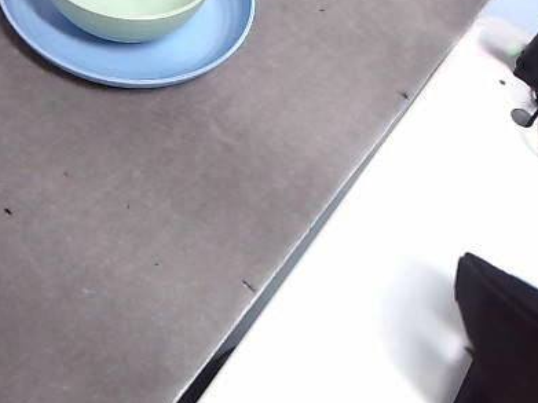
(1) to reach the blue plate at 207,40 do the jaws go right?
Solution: No
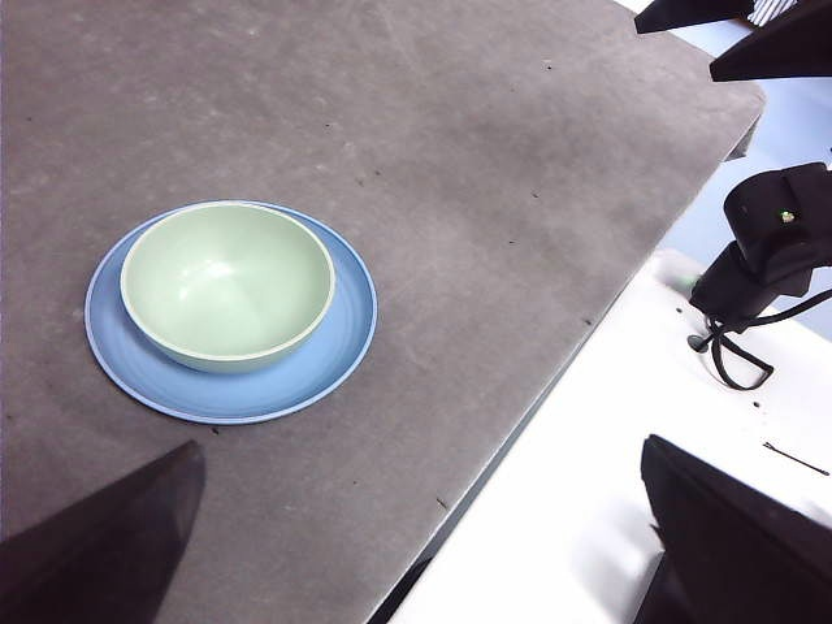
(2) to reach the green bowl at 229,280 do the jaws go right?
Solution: No
